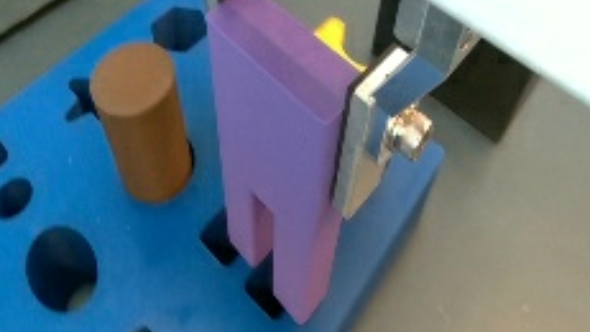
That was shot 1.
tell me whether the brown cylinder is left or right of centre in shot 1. left
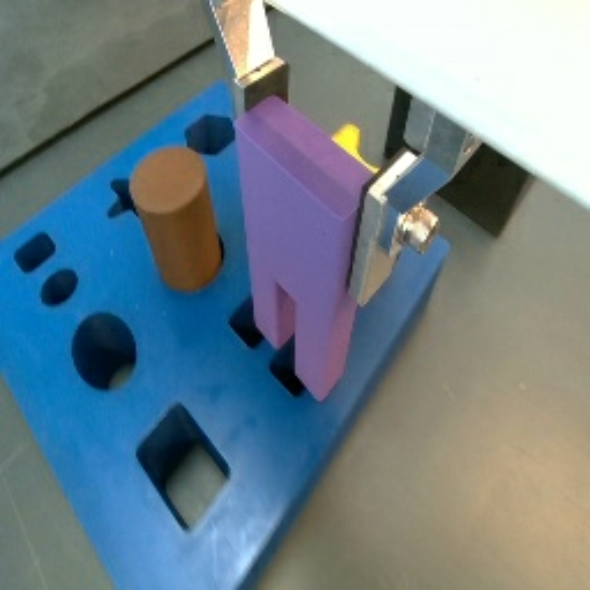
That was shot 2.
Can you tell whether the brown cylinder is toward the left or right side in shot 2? left
